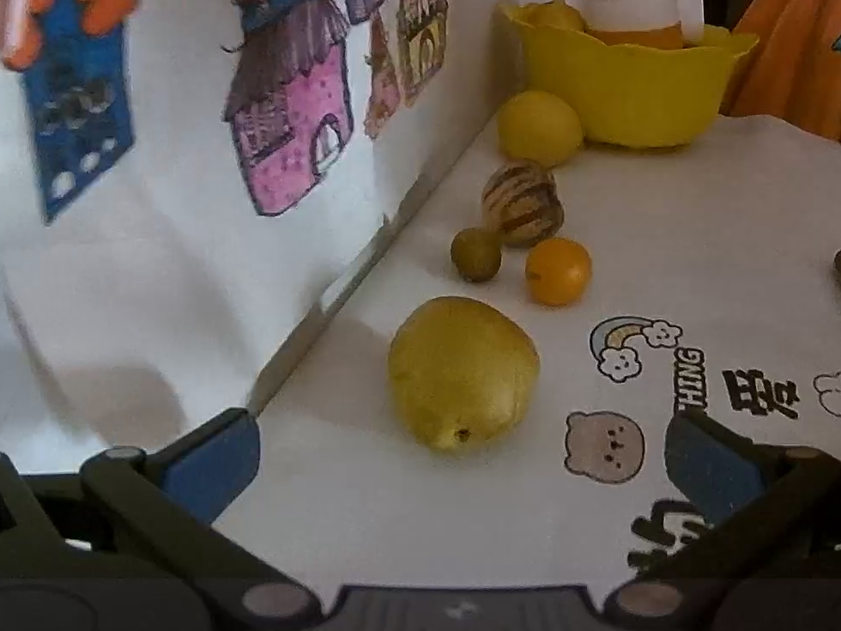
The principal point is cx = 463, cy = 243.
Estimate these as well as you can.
Input: Determine the vector, in inches, from the camera's origin to the pear, with components along x right, y up, z backward.
Output: (0.0, -1.5, -8.3)
